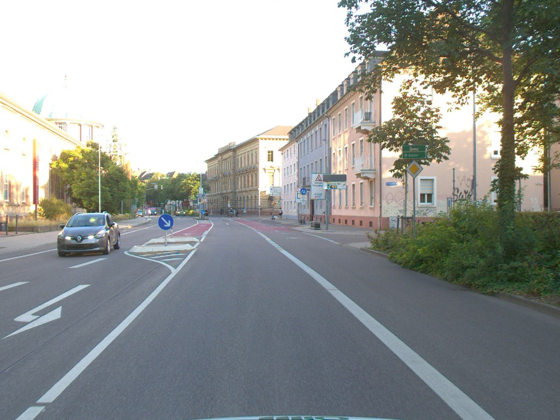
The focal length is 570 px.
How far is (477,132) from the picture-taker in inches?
1618

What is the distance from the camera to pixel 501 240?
12.7m

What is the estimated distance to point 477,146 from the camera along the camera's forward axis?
1614 inches

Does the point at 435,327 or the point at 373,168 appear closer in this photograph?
the point at 435,327

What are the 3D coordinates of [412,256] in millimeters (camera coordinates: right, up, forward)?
(3633, -1198, 15493)

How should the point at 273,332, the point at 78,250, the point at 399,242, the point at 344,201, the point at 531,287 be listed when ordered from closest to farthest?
the point at 273,332, the point at 531,287, the point at 399,242, the point at 78,250, the point at 344,201

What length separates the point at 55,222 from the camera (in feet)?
128

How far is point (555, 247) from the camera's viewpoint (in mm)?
11885

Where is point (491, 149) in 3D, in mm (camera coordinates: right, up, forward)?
(15655, 4272, 41898)

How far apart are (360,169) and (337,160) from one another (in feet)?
30.6

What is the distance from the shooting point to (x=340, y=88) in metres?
57.5

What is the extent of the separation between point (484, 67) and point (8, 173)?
144 ft

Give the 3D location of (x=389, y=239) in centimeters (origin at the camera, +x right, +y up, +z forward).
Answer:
(417, -106, 2148)

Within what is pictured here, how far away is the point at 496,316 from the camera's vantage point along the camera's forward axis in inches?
338

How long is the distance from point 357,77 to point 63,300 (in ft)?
32.7

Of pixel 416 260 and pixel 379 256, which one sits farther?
pixel 379 256

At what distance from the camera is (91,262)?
17.2 metres

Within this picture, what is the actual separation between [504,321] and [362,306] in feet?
7.02

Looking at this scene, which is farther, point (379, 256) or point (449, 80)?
point (379, 256)

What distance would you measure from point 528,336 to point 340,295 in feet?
12.4

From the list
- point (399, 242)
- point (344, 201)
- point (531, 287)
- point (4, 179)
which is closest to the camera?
point (531, 287)

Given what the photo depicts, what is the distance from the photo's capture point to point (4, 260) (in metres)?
18.9

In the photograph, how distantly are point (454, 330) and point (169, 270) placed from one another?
8.49m
